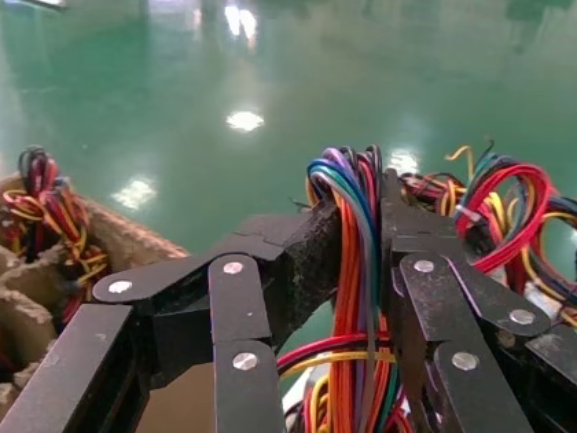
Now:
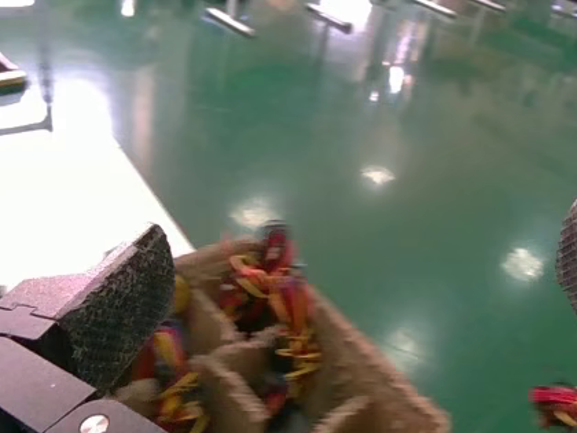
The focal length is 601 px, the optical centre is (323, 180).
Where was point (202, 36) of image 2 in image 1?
[12, 19]
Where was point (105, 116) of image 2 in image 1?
out of view
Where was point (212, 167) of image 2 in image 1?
[54, 148]
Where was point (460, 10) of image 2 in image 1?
out of view
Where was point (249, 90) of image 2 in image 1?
[76, 62]
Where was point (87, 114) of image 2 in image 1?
out of view
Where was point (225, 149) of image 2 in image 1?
[64, 127]
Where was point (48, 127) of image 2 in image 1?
out of view
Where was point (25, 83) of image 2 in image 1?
out of view
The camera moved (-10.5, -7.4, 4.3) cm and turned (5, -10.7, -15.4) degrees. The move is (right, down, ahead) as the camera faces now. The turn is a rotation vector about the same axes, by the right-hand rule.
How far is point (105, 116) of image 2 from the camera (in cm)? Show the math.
Match in image 1: out of view, so can't triangulate
Estimated depth ≈ 263.2 cm
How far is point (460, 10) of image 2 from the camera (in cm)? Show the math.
Match in image 1: out of view, so can't triangulate
Estimated depth ≈ 500.3 cm
